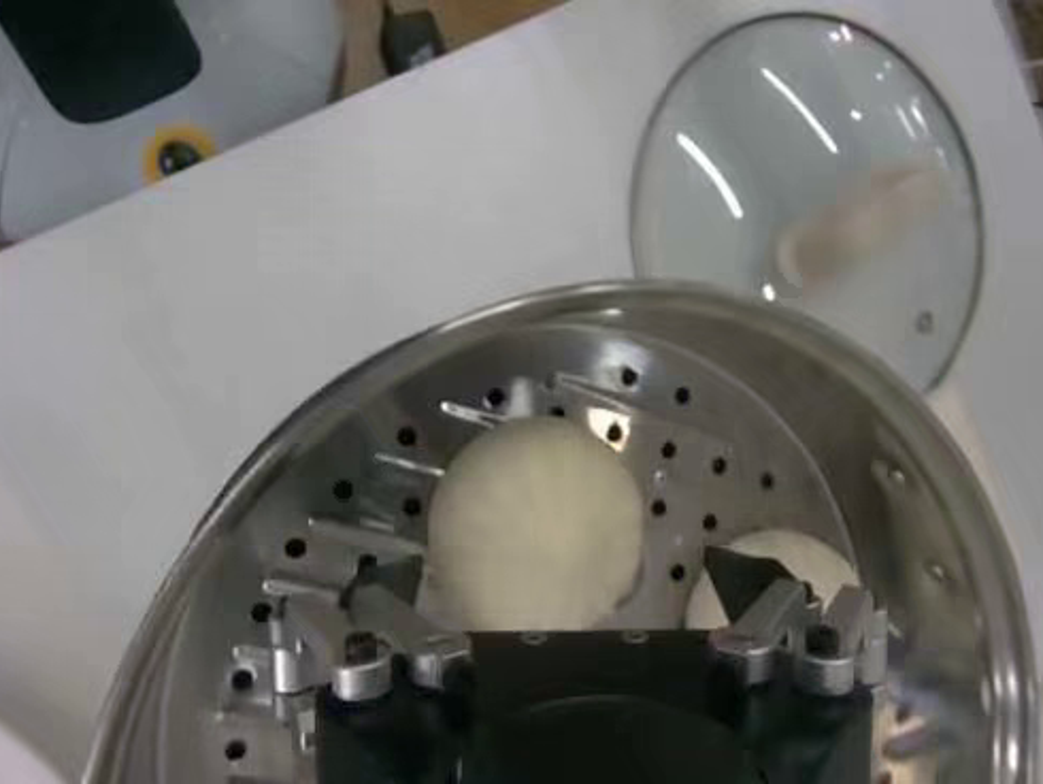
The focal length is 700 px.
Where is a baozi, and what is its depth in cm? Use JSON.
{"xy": [535, 523], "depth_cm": 22.1}
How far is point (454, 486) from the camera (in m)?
0.230
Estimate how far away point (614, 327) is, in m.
0.267
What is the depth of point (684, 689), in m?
0.147
